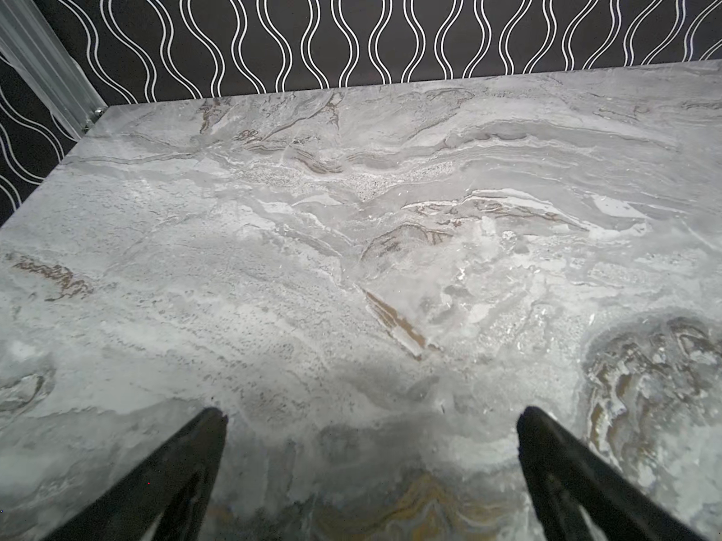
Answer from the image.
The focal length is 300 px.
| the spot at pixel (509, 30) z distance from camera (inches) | 13.4 |
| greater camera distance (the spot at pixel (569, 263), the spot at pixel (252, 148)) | spot at pixel (252, 148) |
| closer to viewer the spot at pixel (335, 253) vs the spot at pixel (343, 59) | spot at pixel (335, 253) |
